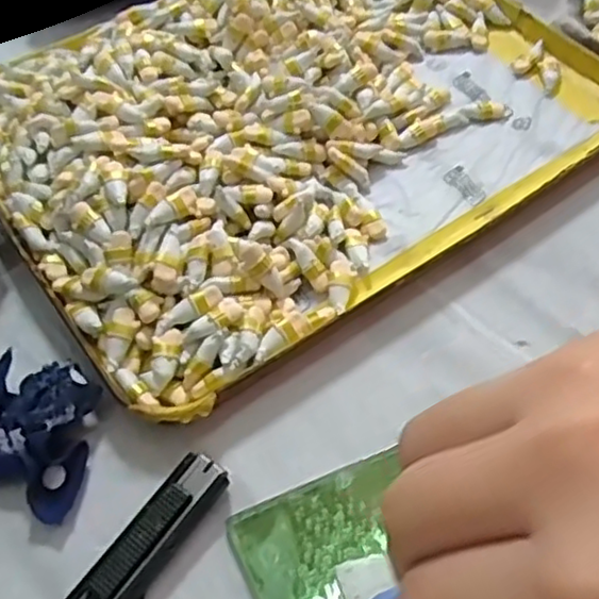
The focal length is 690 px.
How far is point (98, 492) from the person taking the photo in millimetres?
217

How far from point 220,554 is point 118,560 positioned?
2.9 centimetres

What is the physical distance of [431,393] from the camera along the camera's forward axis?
8.93 inches

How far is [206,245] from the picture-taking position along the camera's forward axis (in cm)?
24.3

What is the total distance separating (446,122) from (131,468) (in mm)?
186

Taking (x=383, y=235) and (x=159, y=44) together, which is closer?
(x=383, y=235)

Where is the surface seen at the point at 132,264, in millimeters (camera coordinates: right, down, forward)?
(-58, -12, 244)

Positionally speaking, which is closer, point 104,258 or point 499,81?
point 104,258

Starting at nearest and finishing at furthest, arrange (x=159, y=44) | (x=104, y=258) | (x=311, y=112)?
1. (x=104, y=258)
2. (x=311, y=112)
3. (x=159, y=44)

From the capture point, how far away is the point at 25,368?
0.243 metres

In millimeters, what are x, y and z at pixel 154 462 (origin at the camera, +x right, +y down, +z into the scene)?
(-46, 52, 222)

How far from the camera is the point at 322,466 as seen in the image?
0.718ft

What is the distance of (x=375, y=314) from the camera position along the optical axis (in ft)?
0.807

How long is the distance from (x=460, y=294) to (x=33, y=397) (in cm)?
14.9

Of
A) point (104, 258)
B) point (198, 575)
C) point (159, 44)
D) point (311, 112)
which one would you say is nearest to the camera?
point (198, 575)

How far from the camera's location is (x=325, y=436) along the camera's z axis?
224mm

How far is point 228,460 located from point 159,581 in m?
0.040

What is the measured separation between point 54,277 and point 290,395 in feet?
0.313

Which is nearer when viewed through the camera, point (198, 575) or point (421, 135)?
point (198, 575)

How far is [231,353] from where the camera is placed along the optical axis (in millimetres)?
225

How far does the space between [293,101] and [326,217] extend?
5.3 centimetres

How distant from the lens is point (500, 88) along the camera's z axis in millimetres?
308

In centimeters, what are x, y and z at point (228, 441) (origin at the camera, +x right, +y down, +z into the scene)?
(-2.3, 4.5, 22.3)
